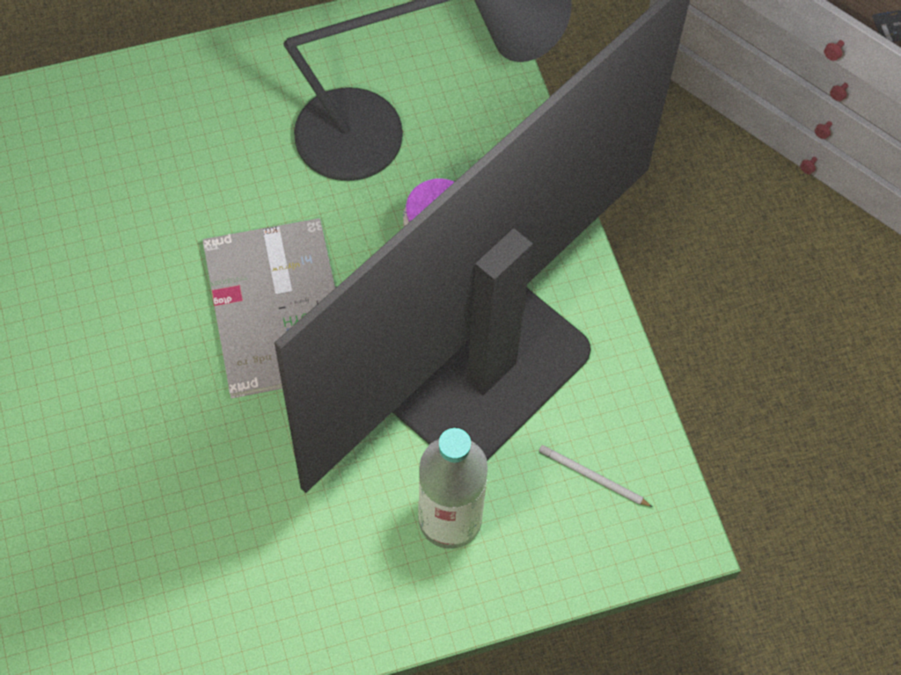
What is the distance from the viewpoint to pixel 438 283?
1.464 metres

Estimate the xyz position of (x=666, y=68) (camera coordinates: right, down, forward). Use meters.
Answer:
(0.217, -0.270, 1.567)

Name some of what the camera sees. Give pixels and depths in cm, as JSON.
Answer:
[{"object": "bottle", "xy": [451, 489], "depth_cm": 152.7}, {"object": "book", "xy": [264, 295], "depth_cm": 178.4}]

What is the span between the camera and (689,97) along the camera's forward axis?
2.783 metres

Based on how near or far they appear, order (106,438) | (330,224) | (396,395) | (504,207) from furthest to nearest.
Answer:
1. (330,224)
2. (106,438)
3. (396,395)
4. (504,207)

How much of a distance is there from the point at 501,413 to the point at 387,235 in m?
0.268

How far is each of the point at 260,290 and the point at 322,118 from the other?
24.4 cm

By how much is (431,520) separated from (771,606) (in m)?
0.936

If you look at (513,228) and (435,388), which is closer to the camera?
(513,228)

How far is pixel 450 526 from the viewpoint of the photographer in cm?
160.1

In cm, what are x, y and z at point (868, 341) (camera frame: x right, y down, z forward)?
(69.0, 0.7, 257.0)

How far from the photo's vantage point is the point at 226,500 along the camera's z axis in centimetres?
168.5

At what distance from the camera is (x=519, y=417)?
67.95 inches

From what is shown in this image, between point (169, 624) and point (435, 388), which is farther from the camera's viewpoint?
point (435, 388)

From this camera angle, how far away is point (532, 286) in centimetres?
181.2

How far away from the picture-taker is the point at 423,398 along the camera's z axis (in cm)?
173.4

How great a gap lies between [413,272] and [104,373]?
51.4 centimetres

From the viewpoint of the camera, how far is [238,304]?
177.8 centimetres
